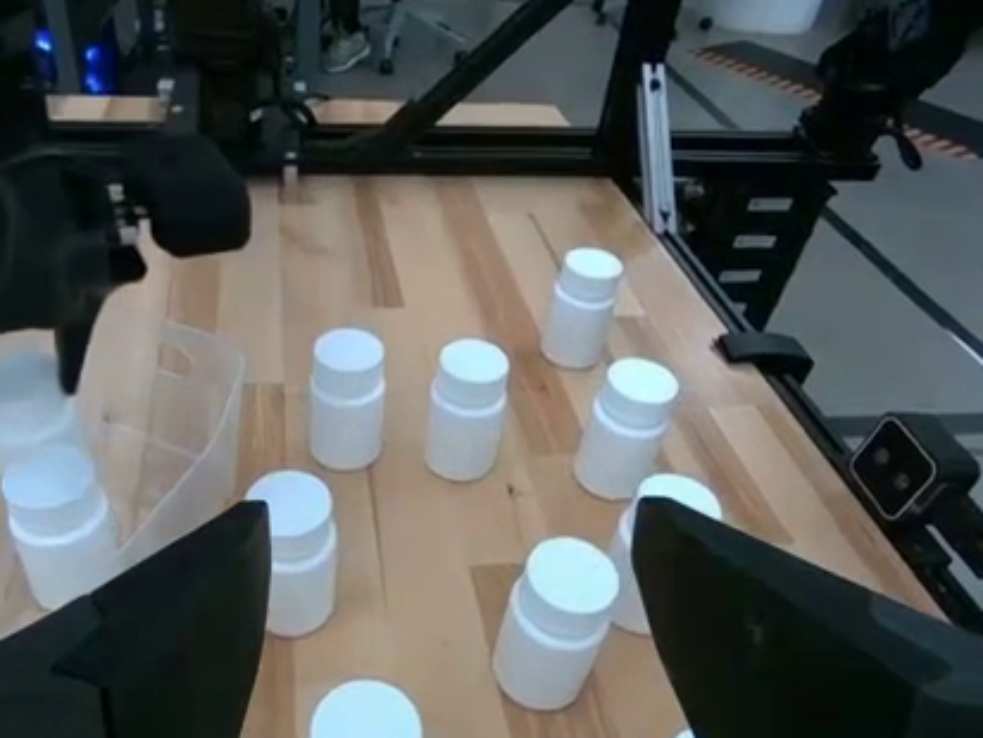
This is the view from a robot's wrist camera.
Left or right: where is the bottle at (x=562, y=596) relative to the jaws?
right
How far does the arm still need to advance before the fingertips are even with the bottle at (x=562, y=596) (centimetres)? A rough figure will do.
15 cm
